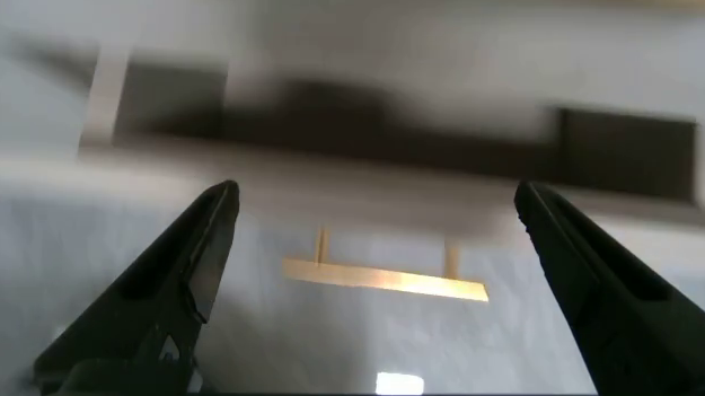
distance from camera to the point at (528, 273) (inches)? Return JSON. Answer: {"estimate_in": 25.5}
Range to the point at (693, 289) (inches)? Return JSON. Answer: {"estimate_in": 25.1}
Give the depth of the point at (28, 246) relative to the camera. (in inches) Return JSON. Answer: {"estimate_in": 27.7}
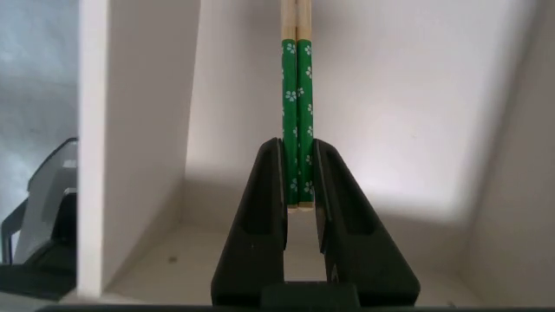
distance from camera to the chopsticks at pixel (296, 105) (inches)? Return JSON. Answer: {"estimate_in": 6.1}
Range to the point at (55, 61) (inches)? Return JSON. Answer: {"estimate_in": 27.6}
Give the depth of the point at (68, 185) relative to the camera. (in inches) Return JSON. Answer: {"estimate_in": 20.4}
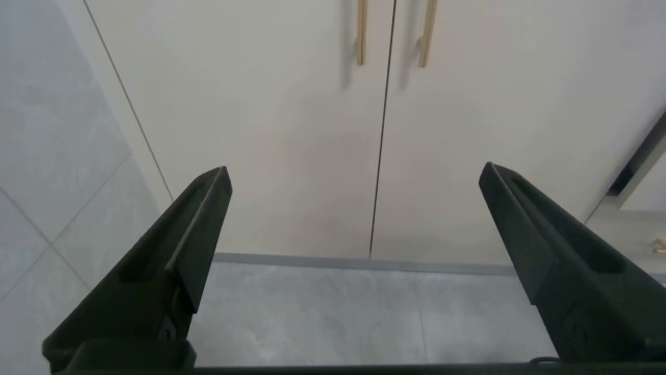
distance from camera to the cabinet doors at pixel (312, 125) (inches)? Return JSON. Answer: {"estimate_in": 20.0}
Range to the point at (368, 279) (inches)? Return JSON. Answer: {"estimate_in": 32.4}
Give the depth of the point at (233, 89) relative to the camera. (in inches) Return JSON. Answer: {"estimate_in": 18.7}
